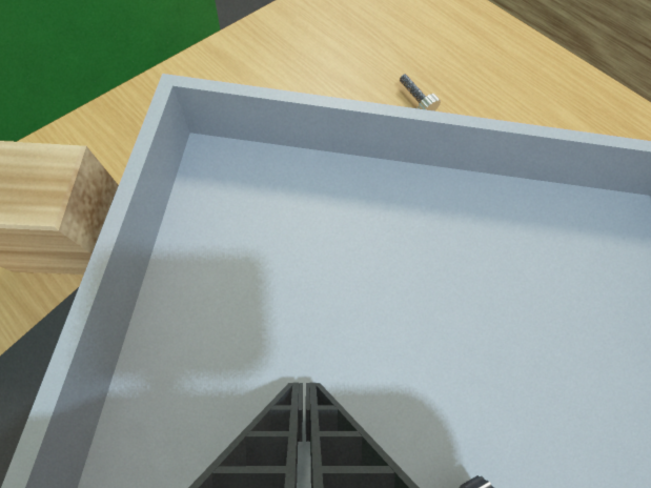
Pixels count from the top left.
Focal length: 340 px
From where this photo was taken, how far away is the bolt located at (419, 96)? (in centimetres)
19.0 cm
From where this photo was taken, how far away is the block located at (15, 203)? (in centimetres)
9.9 cm
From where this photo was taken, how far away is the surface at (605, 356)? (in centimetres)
14.9 cm
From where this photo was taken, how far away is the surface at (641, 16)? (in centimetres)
38.9 cm
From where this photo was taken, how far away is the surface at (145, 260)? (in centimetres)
13.8 cm
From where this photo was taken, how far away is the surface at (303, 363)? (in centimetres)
13.4 cm
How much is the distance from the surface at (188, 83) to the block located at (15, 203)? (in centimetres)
8.0 cm
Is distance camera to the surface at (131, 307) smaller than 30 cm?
Yes
